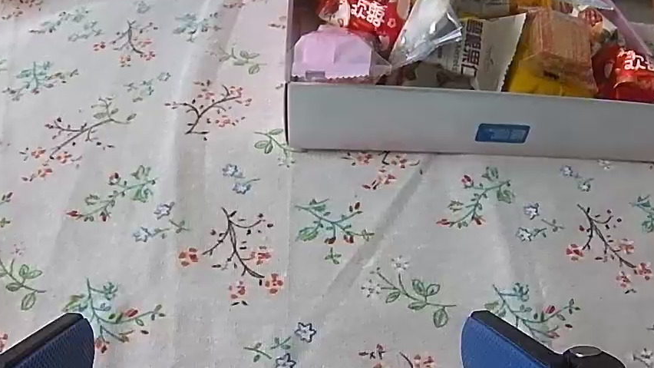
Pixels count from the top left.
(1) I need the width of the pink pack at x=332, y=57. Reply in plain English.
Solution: Just about 1.7 inches.
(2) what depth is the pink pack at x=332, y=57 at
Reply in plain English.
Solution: 11.2 inches or so.
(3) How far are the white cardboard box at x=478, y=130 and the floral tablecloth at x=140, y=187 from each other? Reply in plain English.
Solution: ~7.6 inches
